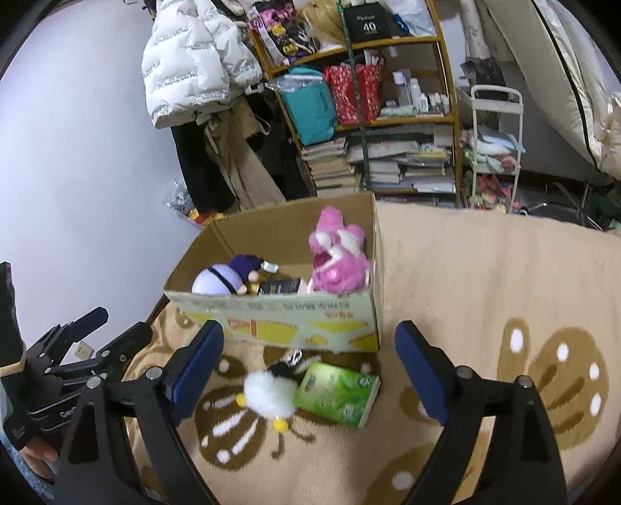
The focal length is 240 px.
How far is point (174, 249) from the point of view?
1.122 meters

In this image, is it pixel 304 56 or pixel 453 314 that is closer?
pixel 453 314

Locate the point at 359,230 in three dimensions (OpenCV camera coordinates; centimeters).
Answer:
(6.0, -3.3, 28.4)

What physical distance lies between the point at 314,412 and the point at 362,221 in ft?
0.736

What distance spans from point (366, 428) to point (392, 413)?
29 millimetres

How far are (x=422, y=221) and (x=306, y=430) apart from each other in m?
0.353

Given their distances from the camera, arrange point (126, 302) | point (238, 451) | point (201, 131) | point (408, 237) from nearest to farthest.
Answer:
point (238, 451), point (408, 237), point (201, 131), point (126, 302)

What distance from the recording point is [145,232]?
0.969 meters

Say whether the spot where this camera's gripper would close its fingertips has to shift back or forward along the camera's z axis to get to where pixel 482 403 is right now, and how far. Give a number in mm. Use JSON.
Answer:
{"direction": "back", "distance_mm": 78}

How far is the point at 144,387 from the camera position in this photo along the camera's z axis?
0.194 ft

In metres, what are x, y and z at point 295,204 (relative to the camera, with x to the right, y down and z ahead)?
(-0.018, -0.067, 0.298)

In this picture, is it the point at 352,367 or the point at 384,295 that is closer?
the point at 352,367

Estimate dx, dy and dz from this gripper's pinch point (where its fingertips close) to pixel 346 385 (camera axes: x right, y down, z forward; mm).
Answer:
(33, 85, 74)

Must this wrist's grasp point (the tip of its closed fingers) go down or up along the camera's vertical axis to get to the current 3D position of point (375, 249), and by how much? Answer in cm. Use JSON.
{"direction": "up", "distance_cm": 4.3}

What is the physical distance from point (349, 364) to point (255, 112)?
3.592 ft

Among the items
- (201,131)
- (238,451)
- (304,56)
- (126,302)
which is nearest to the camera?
(238,451)

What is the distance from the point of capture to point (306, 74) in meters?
0.714

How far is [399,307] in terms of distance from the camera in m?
0.273

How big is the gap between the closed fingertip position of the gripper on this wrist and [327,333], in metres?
0.105

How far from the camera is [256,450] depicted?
20.2cm

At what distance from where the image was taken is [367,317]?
0.193 metres

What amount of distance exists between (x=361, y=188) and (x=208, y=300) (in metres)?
0.960

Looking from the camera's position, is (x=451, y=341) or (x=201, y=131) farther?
(x=201, y=131)

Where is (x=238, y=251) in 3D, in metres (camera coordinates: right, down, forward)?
(-0.116, -0.010, 0.380)

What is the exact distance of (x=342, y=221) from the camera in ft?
0.900

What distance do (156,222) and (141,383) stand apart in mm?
1203

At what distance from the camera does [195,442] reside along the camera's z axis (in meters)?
0.215
